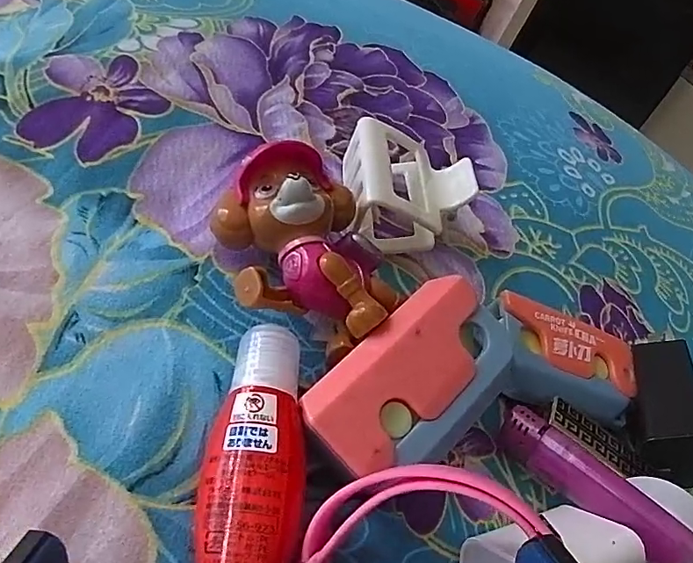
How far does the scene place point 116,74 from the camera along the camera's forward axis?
22.5 cm

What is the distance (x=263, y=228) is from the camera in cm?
17.0

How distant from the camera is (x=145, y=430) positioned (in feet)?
0.457

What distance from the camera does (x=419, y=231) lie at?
0.215 m

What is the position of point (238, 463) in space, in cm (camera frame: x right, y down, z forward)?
(-2.7, 4.5, 12.8)

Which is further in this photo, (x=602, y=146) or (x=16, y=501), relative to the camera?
(x=602, y=146)

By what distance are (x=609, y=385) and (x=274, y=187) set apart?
0.146 meters

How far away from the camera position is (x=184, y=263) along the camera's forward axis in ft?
0.587

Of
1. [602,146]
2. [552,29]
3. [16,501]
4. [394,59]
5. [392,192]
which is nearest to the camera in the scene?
[16,501]

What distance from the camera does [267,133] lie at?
0.768ft

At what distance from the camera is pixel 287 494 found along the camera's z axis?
126 mm

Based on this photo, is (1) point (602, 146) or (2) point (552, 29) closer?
(1) point (602, 146)

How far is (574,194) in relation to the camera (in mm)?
292

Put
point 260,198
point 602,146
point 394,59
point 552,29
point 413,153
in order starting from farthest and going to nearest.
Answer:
point 552,29 > point 602,146 > point 394,59 > point 413,153 > point 260,198

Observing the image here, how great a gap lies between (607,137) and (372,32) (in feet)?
0.588

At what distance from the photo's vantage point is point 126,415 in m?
0.140

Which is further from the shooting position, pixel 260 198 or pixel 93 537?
pixel 260 198

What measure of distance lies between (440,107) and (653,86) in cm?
111.5

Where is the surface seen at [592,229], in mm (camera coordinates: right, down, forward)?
(137, -33, 280)

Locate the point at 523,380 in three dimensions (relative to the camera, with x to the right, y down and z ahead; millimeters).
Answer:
(63, 33, 183)

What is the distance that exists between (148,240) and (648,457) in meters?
0.204

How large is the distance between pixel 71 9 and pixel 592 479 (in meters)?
0.342

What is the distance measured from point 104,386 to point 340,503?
76mm
